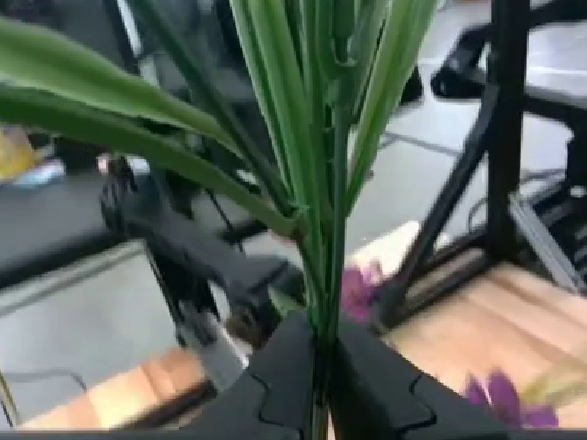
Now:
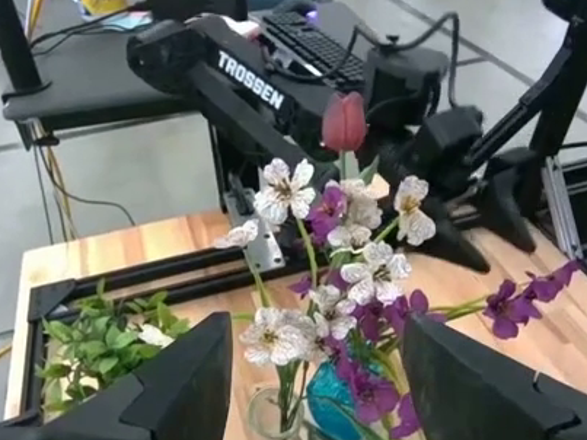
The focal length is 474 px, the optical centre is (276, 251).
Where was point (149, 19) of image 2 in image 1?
[61, 170]
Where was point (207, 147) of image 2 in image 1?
[155, 287]
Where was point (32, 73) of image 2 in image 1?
out of view
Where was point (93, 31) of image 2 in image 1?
[4, 194]
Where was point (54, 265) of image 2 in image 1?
out of view
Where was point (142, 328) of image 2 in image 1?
out of view
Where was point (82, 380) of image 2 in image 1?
out of view
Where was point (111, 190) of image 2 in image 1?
[61, 357]
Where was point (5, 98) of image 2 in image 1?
out of view
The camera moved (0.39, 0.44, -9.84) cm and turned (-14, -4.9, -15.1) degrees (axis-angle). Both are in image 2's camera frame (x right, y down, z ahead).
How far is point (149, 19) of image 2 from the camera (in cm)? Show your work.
Match in image 1: (61, 170)
Lens distortion: small
With the camera's turn undone = (61, 170) rotated by (14, 4.9, 15.1) degrees = (137, -4)
Parallax in y = -4 - 19 = -23 px
Pixels from centre = -4 - 251 = -255 px
Depth = (focal length * move down - pixels from centre * move ahead) / parallax = (474 * 0.44 - (-255) * (-9.84)) / (-23) = (208.56 - 2509.2) / (-23) = -2300.64 / (-23) = 100.0 cm
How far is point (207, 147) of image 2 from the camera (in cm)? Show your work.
Match in image 1: (155, 287)
Lens distortion: small
With the camera's turn undone = (155, 287) rotated by (14, 4.9, 15.1) degrees = (205, 144)
Parallax in y = 144 - 147 = -3 px, too small to triangulate
Depth ~ 258.0 cm
